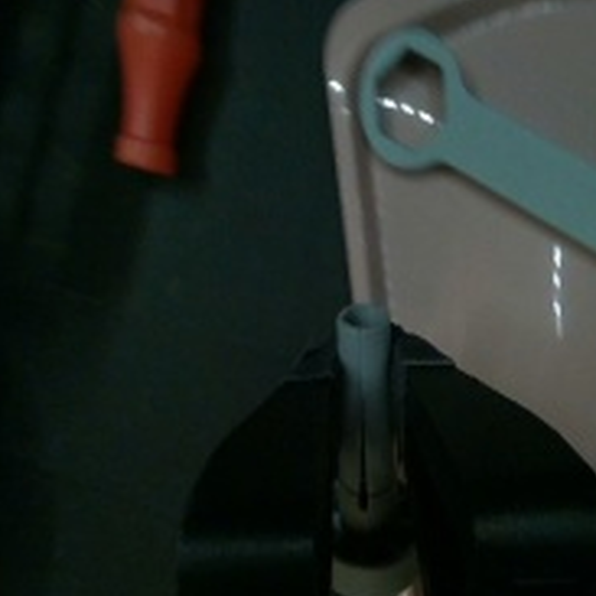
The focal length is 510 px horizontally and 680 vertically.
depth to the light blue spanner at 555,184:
15.3 cm
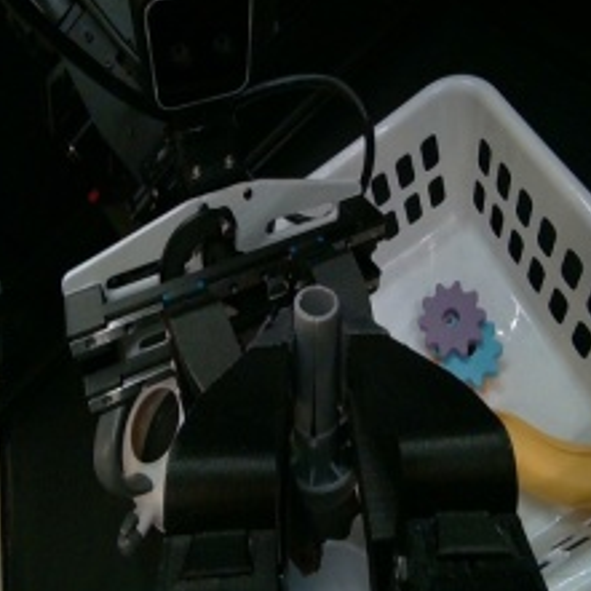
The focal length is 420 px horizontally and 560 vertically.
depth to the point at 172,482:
7.2 cm
